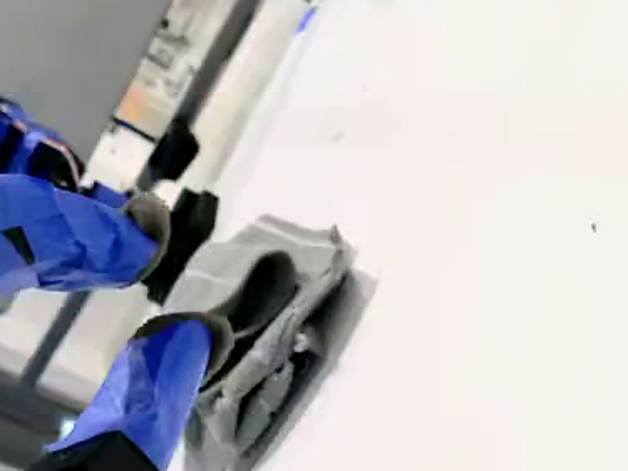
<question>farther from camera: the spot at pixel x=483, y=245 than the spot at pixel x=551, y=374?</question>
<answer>Yes.</answer>
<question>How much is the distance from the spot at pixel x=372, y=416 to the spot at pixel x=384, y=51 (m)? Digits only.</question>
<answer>0.280</answer>
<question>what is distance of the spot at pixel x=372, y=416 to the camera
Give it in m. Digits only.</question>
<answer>0.279</answer>
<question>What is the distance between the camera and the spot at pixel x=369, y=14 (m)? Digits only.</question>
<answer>0.563</answer>
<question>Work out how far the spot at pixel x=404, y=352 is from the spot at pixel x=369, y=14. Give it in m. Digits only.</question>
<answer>0.347</answer>
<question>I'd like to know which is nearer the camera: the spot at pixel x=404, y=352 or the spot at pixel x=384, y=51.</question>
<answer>spot at pixel x=404, y=352</answer>
